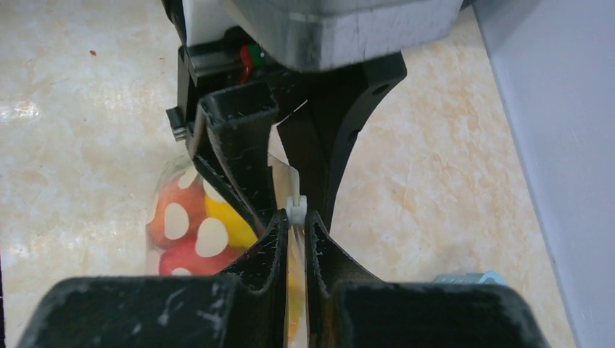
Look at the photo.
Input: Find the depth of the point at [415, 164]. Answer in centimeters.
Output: 46 cm.
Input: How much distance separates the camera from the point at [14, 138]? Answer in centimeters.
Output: 31 cm.
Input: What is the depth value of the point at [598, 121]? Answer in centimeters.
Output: 45 cm.
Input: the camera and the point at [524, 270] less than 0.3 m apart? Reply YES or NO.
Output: NO.
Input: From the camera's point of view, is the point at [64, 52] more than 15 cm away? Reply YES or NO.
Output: YES.
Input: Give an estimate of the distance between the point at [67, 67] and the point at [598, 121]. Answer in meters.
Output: 0.69 m.
